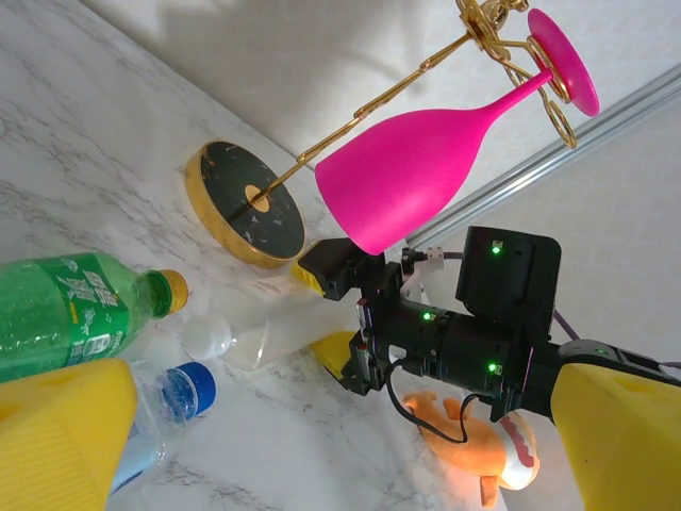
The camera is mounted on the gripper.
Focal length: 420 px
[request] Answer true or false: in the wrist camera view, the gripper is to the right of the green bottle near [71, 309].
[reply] True
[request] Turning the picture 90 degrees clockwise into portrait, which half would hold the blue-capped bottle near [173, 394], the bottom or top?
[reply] Top
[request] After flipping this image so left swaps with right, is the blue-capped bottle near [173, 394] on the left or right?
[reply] Right
